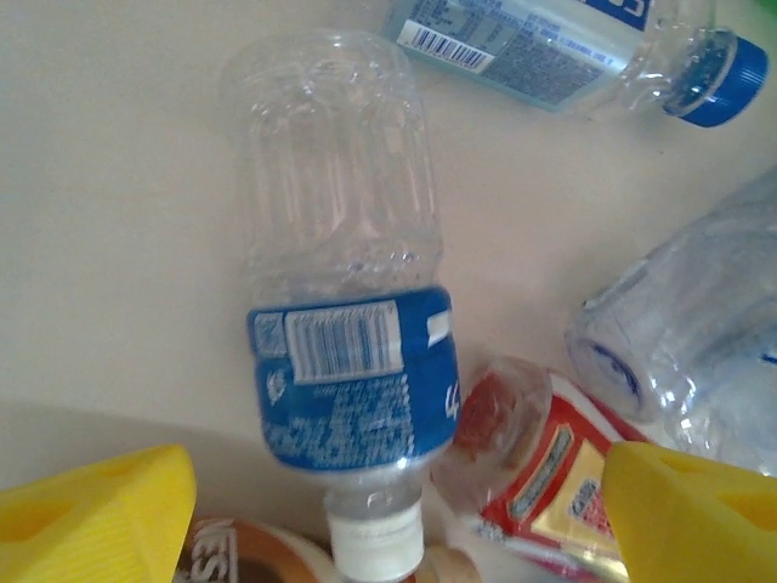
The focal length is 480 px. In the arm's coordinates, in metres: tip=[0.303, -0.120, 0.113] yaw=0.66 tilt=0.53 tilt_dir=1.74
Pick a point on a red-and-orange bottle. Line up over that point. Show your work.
Red-and-orange bottle: pixel (548, 462)
Going straight down, the gripper lands at: (365, 427)
Gap right in the image ≈ 0.055 m
Gap up in the image ≈ -0.016 m
Image right, in the arm's axes = (cos(yaw), sin(yaw)) = (cos(0.66), sin(0.66)) = (0.790, 0.613)
Image up, in the arm's axes = (-sin(yaw), cos(yaw)) = (-0.613, 0.790)
Move = gap right × image right + gap up × image up = 0.055 × (0.790, 0.613) + (-0.016) × (-0.613, 0.790) = (0.053, 0.021) m
Goal = tip + move = (0.303, -0.120) + (0.053, 0.021) = (0.356, -0.099) m
Distance to move = √(0.053² + 0.021²) = 0.057 m
Lined up before the move (within 0.02 m)? 0.057 ≥ 0.02, so no
